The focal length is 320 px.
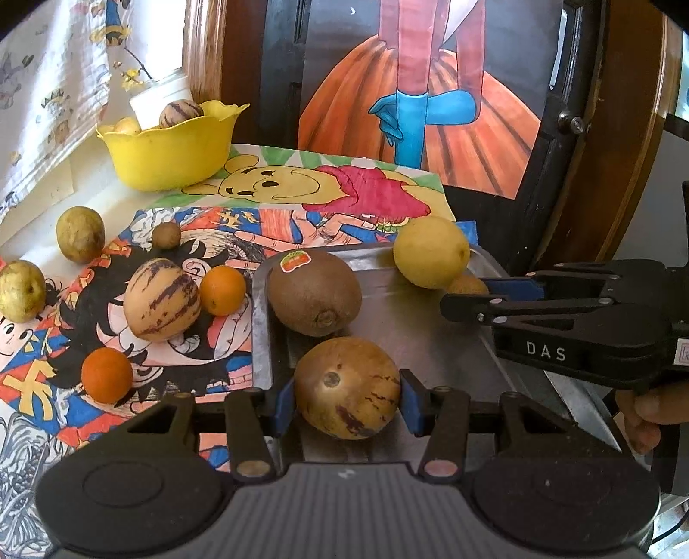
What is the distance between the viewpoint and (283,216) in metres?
0.30

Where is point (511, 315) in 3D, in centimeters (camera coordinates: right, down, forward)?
(7.9, 0.9, 13.9)

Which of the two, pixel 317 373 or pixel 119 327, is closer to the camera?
pixel 317 373

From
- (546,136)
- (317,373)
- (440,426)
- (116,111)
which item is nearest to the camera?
(440,426)

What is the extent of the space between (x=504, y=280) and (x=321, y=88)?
2.057 feet

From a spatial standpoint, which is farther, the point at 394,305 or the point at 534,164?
the point at 534,164

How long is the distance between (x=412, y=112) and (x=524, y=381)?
0.66m

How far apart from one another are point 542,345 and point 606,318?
0.110 ft

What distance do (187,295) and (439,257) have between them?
0.17 metres

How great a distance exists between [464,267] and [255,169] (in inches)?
13.84

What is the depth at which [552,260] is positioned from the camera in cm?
76.8

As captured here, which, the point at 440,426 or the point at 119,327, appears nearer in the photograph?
the point at 440,426

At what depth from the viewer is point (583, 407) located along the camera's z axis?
0.508ft

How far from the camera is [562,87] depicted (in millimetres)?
538

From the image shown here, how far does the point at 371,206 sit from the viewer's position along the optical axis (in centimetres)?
37.1

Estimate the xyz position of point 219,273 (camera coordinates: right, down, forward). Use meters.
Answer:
(-0.083, -0.016, 0.197)

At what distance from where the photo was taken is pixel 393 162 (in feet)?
2.35

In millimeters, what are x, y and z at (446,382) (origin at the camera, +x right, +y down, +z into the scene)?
(60, 51, 182)

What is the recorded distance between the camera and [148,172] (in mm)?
310

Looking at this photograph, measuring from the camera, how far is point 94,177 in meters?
0.33

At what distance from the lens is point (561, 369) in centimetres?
10.7

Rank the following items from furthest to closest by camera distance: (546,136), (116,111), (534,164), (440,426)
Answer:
(534,164), (546,136), (116,111), (440,426)

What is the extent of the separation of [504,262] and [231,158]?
816 mm
